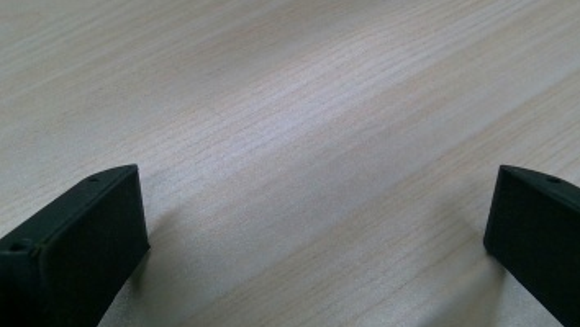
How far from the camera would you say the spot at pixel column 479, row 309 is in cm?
9.6 centimeters.
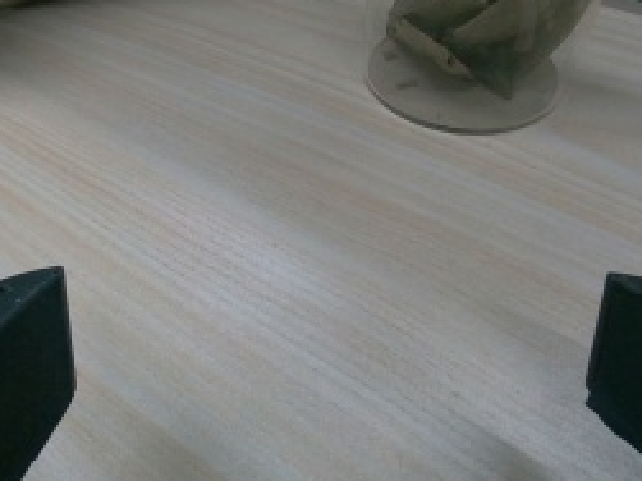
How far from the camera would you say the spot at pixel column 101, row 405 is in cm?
11.7 centimeters.
